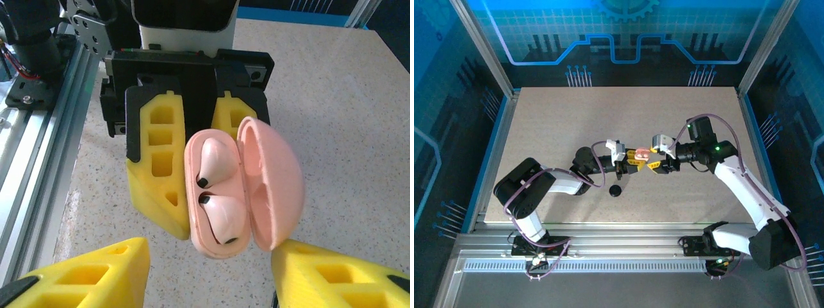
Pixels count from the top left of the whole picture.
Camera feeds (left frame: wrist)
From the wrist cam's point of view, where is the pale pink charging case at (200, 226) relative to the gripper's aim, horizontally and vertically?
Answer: 0.3 cm left and 1.2 cm up
